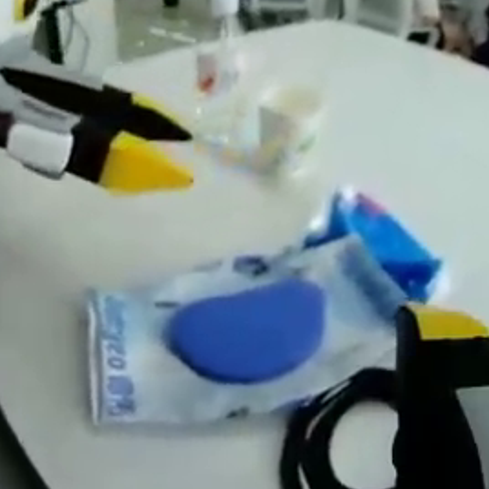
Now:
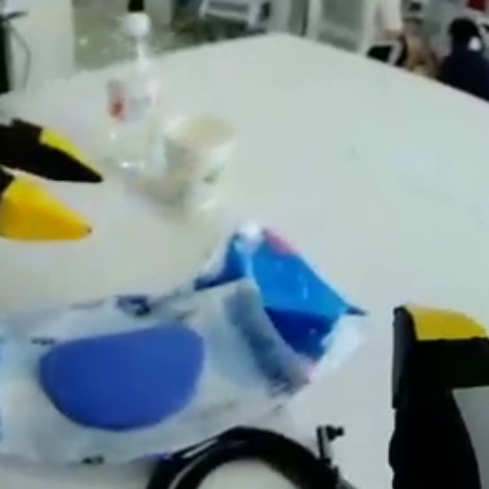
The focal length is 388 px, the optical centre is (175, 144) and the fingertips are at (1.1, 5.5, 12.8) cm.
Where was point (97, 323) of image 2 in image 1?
[217, 284]
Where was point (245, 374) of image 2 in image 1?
[365, 319]
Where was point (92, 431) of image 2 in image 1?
[229, 387]
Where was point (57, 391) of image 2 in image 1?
[188, 351]
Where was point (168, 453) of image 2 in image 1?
[308, 398]
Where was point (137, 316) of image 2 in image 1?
[255, 275]
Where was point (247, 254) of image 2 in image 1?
[347, 214]
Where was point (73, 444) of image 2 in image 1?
[213, 401]
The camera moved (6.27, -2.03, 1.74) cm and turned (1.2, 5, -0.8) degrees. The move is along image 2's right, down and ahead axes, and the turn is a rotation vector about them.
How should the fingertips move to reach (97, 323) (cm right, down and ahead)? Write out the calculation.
Same point in image 1: (217, 284)
Lens distortion: too large to triangulate
Depth ≈ 25.7 cm
Right of the camera ≈ -5.6 cm
Down from the camera ≈ 13.1 cm
From the fingertips = (right, down, depth) - fingertips = (-5.6, 13.1, 25.7) - (1.1, 5.5, 12.8) = (-6.7, 7.6, 12.9) cm
Would closing now pinch that exact spot? no
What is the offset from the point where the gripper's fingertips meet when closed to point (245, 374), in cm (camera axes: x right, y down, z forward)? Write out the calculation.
Same point in image 1: (365, 319)
Lens distortion: too large to triangulate
Depth ≈ 20.8 cm
Right of the camera ≈ 4.4 cm
Down from the camera ≈ 14.4 cm
From the fingertips = (right, down, depth) - fingertips = (4.4, 14.4, 20.8) - (1.1, 5.5, 12.8) = (3.3, 8.9, 8.0) cm
Would closing now pinch that exact spot? no
